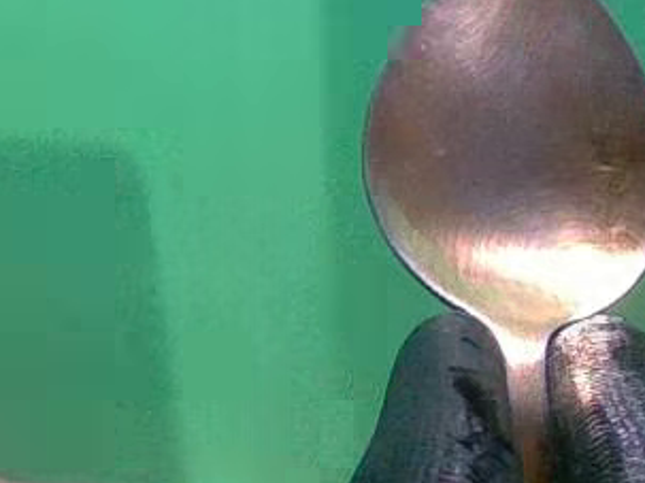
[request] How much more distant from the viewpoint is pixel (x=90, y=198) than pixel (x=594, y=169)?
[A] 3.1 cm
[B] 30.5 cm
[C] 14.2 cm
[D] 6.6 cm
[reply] [B]
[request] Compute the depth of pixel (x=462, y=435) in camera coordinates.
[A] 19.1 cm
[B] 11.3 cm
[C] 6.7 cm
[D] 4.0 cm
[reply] [C]
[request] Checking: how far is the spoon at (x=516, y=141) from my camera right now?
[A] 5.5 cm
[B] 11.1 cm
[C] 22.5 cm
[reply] [B]
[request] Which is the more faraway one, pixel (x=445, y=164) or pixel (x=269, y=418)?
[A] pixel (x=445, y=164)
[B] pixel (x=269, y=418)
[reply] [B]
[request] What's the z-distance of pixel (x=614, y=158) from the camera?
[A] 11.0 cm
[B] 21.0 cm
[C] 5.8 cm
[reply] [A]
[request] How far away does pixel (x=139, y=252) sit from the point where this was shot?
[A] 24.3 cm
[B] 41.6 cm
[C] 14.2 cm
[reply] [B]
